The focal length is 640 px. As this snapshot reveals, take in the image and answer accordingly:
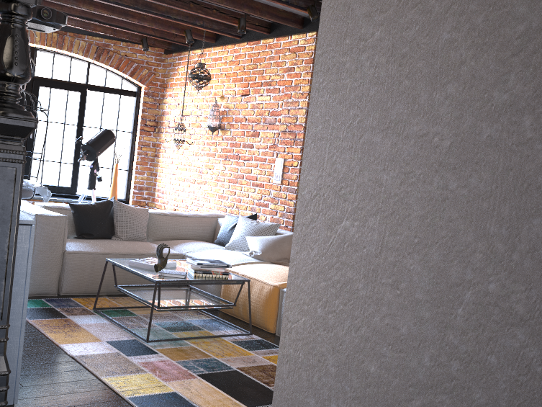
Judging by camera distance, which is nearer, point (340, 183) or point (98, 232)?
point (340, 183)

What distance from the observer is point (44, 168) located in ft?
143

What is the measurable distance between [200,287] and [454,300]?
4.82m

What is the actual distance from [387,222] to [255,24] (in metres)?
6.12

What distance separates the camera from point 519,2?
62 cm

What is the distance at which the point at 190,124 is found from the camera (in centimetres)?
789

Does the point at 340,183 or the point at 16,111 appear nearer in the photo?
the point at 340,183

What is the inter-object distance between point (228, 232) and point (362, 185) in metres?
5.49

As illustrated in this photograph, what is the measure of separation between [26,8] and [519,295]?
2.22 meters

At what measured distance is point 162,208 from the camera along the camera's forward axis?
8.29 meters

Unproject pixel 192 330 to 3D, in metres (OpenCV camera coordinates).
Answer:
(-0.55, 0.89, 4.46)

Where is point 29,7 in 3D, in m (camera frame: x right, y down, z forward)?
(-0.90, -0.73, 2.35)

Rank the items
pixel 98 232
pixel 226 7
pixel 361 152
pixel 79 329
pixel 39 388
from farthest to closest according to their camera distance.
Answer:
pixel 226 7
pixel 98 232
pixel 79 329
pixel 39 388
pixel 361 152

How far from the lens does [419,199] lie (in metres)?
0.70

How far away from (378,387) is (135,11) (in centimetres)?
614

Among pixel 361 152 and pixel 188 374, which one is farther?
pixel 188 374

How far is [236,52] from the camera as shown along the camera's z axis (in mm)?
7214

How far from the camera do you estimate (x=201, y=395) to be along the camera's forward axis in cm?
323

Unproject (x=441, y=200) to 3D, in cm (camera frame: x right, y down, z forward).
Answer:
(18, 0, 67)

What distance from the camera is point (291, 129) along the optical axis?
21.0ft

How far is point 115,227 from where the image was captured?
18.9 feet

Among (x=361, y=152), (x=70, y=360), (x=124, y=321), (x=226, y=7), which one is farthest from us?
(x=226, y=7)

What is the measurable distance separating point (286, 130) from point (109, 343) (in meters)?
3.24
